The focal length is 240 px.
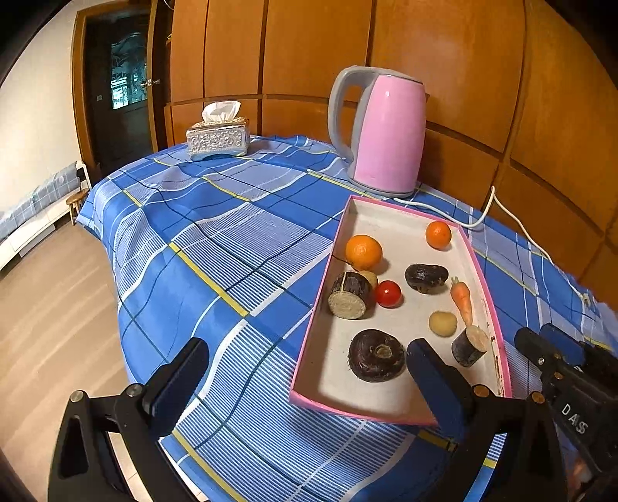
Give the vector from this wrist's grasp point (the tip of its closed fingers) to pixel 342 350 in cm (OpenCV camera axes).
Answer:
(3.0, 3.4, 6.2)

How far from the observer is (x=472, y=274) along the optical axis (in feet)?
0.83

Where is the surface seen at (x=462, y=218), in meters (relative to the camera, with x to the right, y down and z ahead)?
(0.322, -0.105, 0.407)

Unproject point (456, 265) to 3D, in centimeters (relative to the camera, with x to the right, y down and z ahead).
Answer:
(21.1, -0.5, 28.8)

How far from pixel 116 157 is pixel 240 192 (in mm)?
3963

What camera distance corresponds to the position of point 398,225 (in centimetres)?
34.4

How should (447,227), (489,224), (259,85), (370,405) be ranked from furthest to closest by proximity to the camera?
1. (259,85)
2. (489,224)
3. (447,227)
4. (370,405)

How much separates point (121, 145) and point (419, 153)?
13.789ft

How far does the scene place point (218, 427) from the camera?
0.591 feet

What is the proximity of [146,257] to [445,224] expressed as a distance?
42.4 cm

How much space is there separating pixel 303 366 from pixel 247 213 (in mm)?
260

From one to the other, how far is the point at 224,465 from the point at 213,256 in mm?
232

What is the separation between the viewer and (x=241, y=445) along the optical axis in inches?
6.66

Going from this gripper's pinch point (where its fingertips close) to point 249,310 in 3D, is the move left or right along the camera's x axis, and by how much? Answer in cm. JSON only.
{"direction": "left", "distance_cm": 5.4}

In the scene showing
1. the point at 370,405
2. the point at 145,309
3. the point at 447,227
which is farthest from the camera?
the point at 447,227

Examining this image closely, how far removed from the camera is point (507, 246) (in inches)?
14.20

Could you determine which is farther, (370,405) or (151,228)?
(151,228)

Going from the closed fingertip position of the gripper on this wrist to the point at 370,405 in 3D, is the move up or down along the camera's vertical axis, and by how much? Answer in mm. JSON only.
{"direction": "down", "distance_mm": 70}

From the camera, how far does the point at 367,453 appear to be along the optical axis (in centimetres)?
13.7

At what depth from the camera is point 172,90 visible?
2.894 ft

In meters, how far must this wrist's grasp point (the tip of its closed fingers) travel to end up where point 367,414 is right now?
0.09

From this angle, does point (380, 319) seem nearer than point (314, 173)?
Yes

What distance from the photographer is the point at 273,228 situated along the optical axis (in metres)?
0.32

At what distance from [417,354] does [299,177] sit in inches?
17.12

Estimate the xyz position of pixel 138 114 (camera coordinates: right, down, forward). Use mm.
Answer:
(-2673, -2455, 2438)

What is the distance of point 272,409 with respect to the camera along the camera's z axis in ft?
0.56

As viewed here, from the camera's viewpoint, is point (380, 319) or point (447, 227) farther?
point (447, 227)
